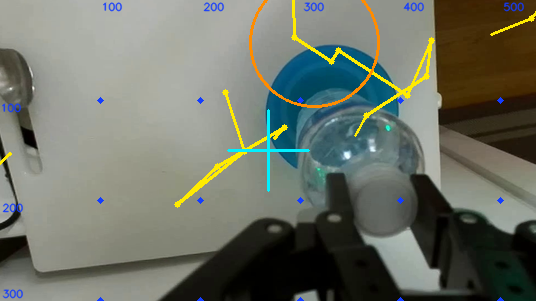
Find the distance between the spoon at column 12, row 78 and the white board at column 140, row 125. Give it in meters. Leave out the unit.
0.116
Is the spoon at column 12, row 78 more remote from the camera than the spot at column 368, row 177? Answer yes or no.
yes
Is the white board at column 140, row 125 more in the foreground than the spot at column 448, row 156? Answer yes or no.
yes
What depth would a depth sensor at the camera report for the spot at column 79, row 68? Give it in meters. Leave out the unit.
0.418
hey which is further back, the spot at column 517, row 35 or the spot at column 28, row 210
spot at column 517, row 35
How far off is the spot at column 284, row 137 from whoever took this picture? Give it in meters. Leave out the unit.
0.385
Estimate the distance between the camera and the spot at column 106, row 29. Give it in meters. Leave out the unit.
0.409
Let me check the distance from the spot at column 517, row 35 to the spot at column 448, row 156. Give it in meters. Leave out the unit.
0.884
